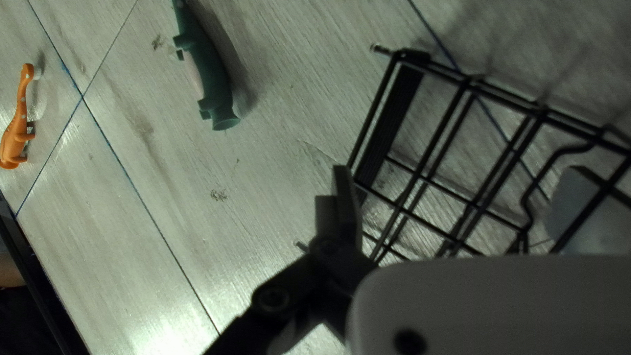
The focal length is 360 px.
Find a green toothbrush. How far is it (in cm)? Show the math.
Location: (196, 48)
Opposite edges: (187, 69), (219, 56)
Size in pixels = sqrt((219 - 187)^2 + (69 - 56)^2) = 35 px
Actual size: about 2.4 cm
Depth = focal length * actual size / size in pixels = 360 * 2.4 / 35 = 24.7 cm
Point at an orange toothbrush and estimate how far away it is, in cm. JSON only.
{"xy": [16, 136], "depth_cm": 42.9}
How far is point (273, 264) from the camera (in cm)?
29.1
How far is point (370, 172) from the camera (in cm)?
22.3
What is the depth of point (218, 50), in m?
0.263
